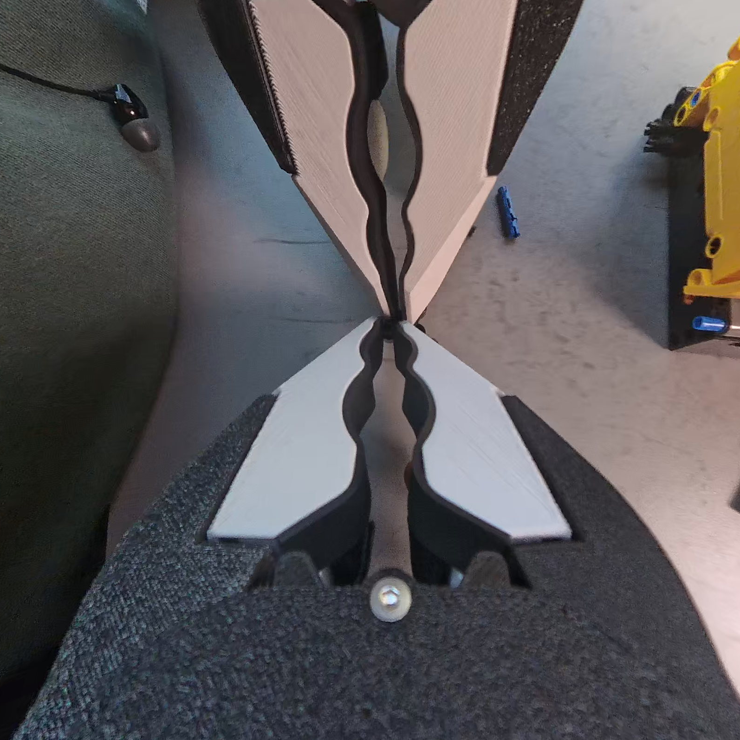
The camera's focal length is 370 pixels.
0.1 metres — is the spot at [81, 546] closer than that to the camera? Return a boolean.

false

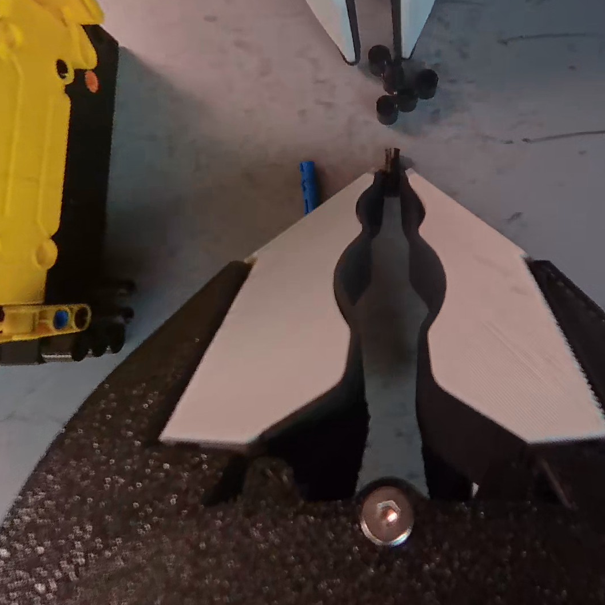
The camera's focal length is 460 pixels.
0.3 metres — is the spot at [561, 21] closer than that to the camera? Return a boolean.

true

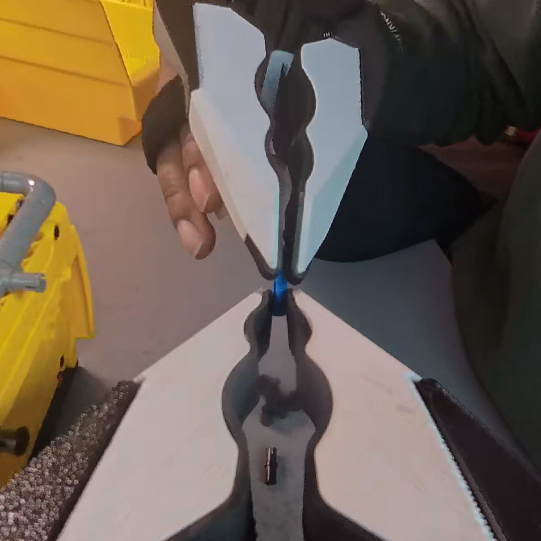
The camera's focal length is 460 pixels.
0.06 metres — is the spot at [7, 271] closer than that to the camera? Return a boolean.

false

